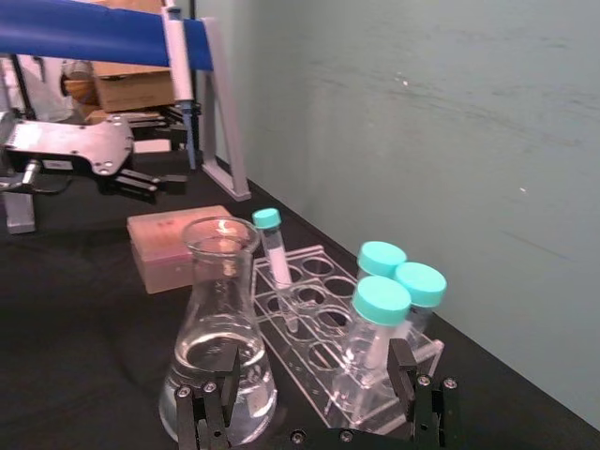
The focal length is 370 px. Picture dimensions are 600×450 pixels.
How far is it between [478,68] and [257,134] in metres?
0.893

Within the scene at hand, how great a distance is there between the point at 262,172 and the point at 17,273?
1101mm

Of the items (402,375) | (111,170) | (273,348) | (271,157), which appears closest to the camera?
(402,375)

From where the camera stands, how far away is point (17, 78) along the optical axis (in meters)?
0.966

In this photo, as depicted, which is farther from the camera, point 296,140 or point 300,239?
point 296,140

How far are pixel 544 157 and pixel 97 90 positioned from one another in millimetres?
1843

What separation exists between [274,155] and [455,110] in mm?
738

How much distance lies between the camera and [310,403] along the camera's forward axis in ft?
0.959

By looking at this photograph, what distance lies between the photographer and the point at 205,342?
229mm

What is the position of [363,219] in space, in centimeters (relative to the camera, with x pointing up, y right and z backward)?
(1.7, 17.9, -102.0)

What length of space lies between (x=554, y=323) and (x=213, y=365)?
0.673 m

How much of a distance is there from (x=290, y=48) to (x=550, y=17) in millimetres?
742

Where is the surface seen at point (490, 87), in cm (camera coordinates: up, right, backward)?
(25.2, 35.0, -66.7)

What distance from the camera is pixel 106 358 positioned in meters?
0.308

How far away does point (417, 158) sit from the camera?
2.723 feet

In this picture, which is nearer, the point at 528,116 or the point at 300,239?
the point at 300,239

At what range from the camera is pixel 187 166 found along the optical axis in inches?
29.85

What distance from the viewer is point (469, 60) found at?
691 mm

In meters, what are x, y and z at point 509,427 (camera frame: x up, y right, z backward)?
(-0.161, 0.169, -0.292)

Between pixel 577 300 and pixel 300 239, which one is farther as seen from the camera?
pixel 577 300

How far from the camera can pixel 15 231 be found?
17.85 inches

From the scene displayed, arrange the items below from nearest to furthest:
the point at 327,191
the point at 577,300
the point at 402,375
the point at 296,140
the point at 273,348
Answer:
1. the point at 402,375
2. the point at 273,348
3. the point at 577,300
4. the point at 327,191
5. the point at 296,140

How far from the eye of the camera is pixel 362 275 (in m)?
0.278
